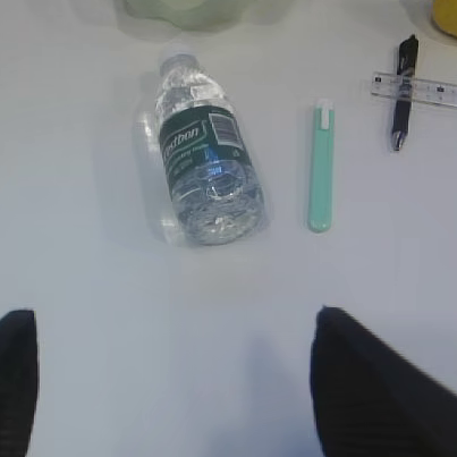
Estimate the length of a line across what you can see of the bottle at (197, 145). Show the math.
Physical span ≈ 5.6 cm
Endpoints: (163, 157), (240, 131)
Apparent span = √((240 - 163)² + (157 - 131)²) = 81 px
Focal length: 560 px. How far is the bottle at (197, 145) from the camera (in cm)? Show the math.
Depth = focal length · physical span / apparent span = 560 · 5.6 / 81 = 38.7 cm
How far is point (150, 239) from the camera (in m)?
0.39
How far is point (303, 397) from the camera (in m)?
0.33
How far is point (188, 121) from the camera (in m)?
0.39
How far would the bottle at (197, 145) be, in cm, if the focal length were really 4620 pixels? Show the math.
Depth = focal length · physical span / apparent span = 4620 · 5.6 / 81 = 319.4 cm
